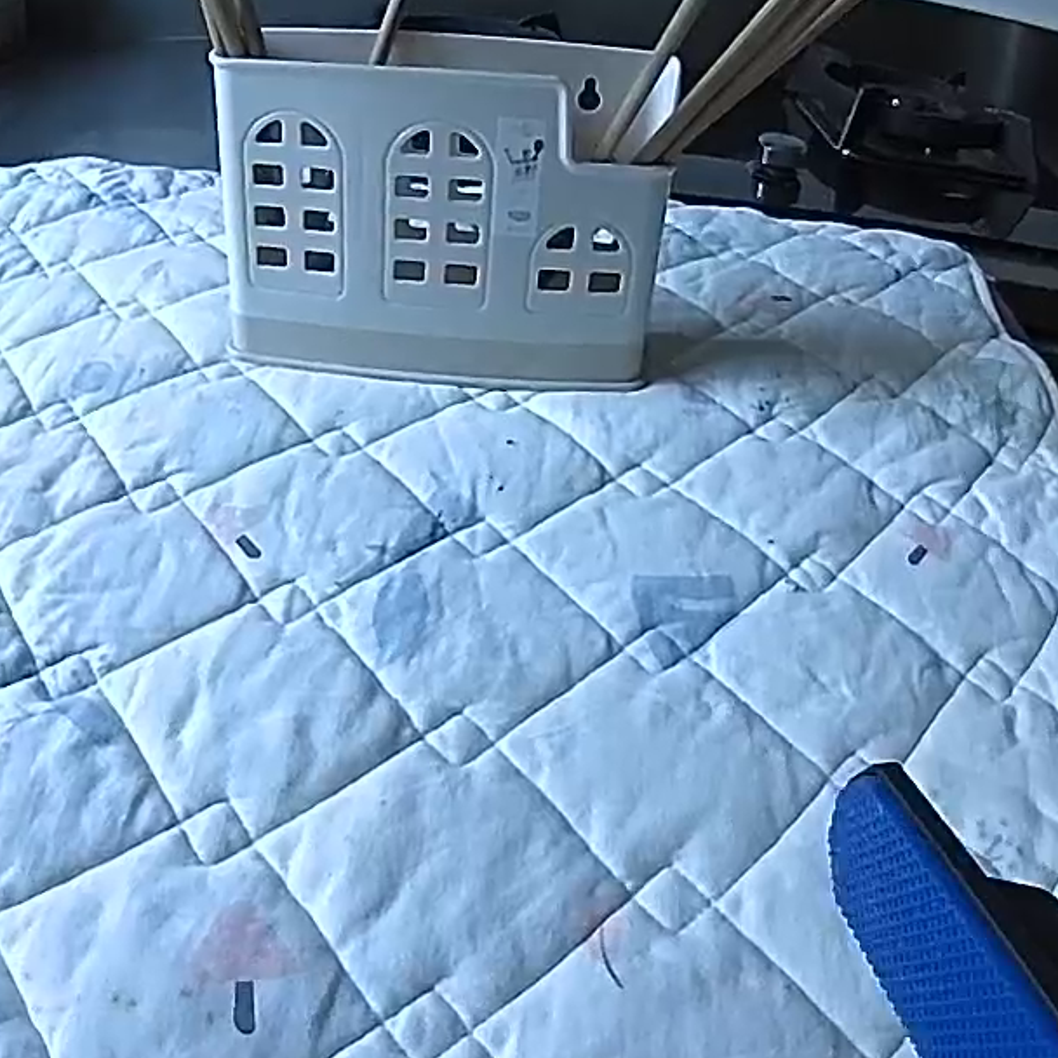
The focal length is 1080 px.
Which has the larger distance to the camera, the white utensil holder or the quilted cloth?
white utensil holder
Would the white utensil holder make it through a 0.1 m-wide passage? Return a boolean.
false
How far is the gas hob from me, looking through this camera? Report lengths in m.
0.837
